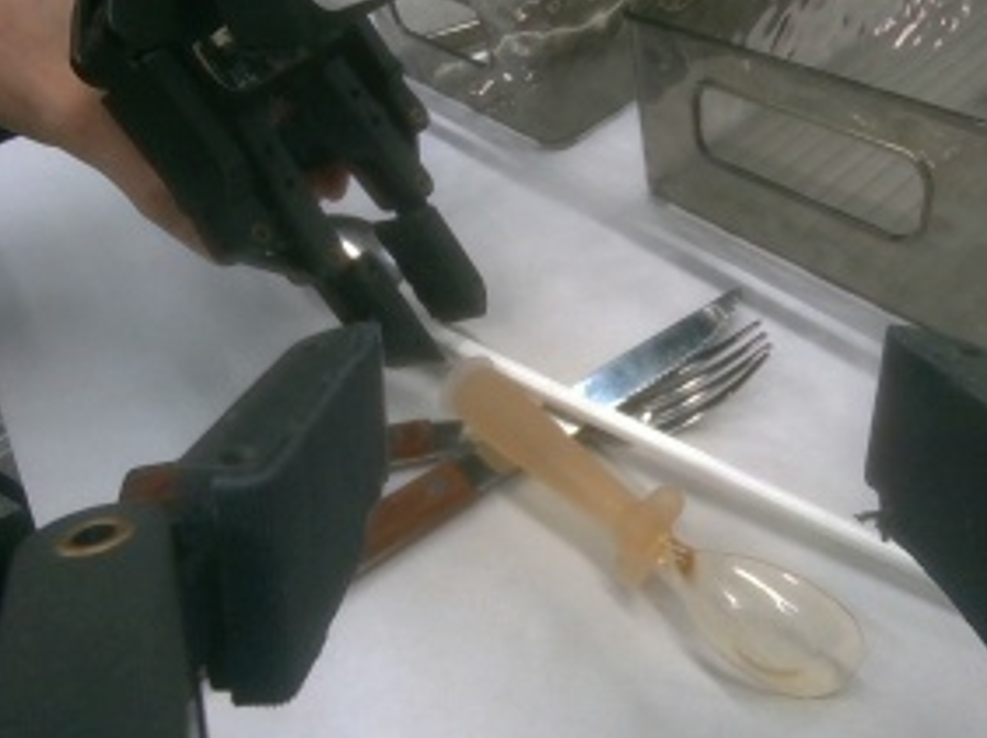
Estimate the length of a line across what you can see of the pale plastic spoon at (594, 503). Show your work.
True span ≈ 12.6 cm
Edge pixels: (452, 404), (848, 680)
Apparent span = √((848 - 452)² + (680 - 404)²) = 483 px
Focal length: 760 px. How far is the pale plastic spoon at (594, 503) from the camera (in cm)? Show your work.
Distance from the camera = focal length × true span / apparent span = 760 × 12.6 / 483 = 19.8 cm
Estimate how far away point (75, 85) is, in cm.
20.5
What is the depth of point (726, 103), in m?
0.26
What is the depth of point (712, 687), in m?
0.17
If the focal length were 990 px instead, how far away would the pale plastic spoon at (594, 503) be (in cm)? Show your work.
Distance from the camera = focal length × true span / apparent span = 990 × 12.6 / 483 = 25.8 cm
